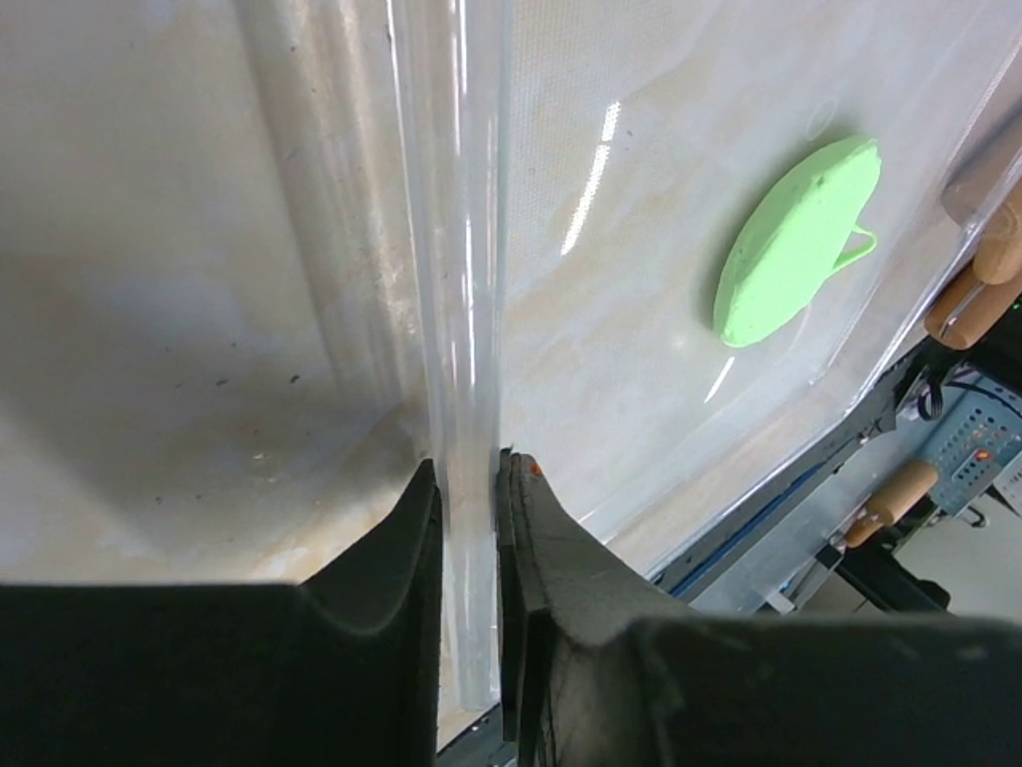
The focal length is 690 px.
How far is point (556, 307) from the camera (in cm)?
14.4
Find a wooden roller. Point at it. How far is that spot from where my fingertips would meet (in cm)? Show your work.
Where the fingertips would meet: pixel (480, 473), depth ≈ 14.9 cm
Wooden roller: pixel (914, 478), depth ≈ 86.5 cm
Forward = object depth - fingertip depth = 86.5 - 14.9 = 71.6 cm
Right of the fingertips ≈ 54.8 cm
Down from the fingertips ≈ 10.1 cm
Straight-line distance = √(forward² + right² + down²) = √(71.6² + 54.8² + 10.1²) = 90.7 cm
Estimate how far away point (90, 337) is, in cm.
8.4
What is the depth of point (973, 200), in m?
0.274
